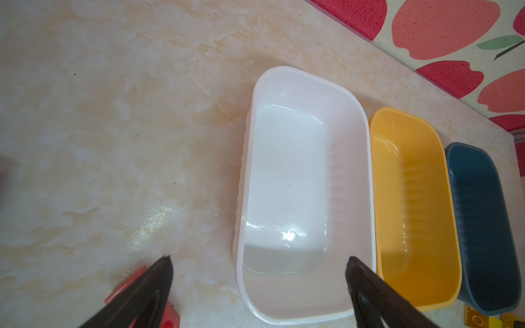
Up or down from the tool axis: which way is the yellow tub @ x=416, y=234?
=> It's down in the gripper's frame.
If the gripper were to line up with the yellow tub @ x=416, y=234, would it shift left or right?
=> I'd say right.
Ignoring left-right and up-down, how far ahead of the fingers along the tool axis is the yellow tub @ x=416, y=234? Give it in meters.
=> Something like 0.159 m.
